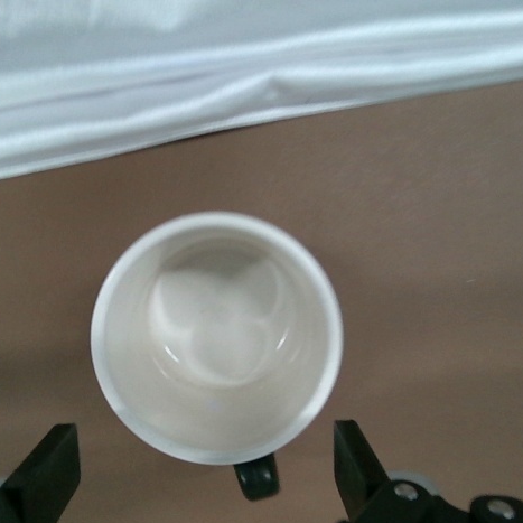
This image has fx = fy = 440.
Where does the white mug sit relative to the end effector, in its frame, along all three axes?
0.1 cm to the right, 1.1 cm up and 8.0 cm forward to get there.

